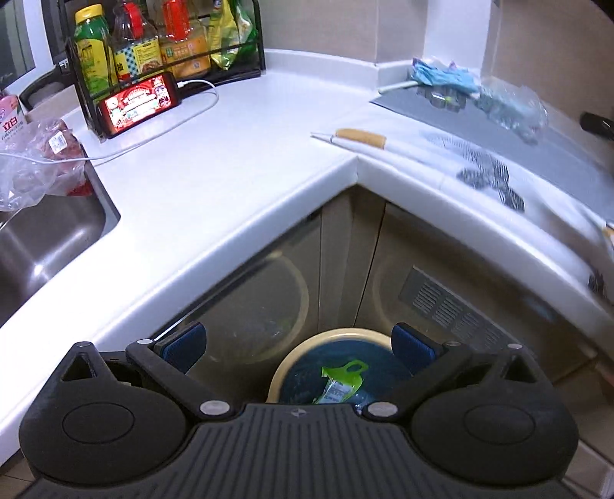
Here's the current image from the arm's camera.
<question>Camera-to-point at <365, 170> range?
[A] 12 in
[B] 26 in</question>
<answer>[A]</answer>
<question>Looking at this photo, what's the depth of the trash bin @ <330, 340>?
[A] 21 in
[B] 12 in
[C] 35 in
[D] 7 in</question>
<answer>[A]</answer>
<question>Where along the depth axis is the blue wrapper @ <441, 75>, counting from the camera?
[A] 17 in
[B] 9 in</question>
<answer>[A]</answer>
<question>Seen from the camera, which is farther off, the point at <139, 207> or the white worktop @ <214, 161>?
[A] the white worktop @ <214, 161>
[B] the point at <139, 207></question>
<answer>[A]</answer>
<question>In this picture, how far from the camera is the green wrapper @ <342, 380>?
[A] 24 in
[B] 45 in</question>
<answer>[A]</answer>
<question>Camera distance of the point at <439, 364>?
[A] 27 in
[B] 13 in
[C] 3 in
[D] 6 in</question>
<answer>[C]</answer>
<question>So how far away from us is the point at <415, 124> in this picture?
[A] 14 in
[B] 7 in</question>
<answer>[A]</answer>
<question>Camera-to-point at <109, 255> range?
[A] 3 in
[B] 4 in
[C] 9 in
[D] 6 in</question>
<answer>[C]</answer>
